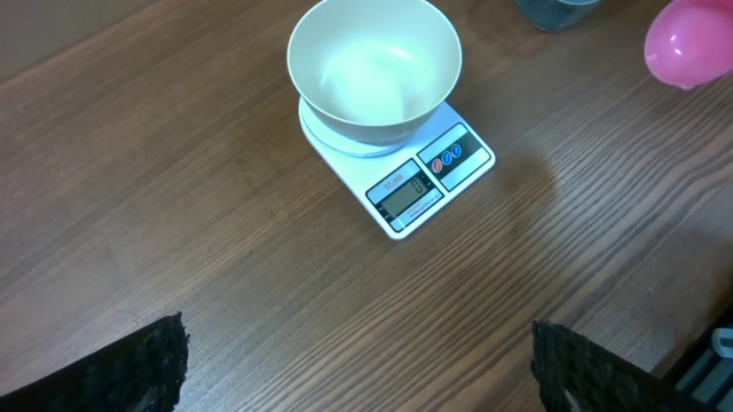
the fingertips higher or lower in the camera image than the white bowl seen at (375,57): Lower.
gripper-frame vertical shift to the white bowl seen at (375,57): Up: 0.039 m.
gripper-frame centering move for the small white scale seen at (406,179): Right: 0.041 m, down: 0.075 m.
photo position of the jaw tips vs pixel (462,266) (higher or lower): Lower.
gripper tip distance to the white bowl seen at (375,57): 0.386 m.
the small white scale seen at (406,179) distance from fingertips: 0.311 m.
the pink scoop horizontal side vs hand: Right.
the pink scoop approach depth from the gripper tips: 0.259 m.
